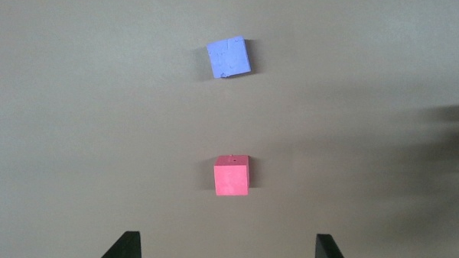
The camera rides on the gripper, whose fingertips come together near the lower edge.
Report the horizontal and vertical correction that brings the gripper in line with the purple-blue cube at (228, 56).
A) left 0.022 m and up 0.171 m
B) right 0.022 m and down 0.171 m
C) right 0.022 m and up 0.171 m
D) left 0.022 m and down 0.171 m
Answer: A
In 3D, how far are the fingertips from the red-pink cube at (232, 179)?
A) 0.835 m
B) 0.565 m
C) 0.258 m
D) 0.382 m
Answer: D
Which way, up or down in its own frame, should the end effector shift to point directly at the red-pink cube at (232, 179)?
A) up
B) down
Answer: B
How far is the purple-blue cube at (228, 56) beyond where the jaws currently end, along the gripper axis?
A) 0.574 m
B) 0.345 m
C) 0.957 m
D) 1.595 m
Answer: B
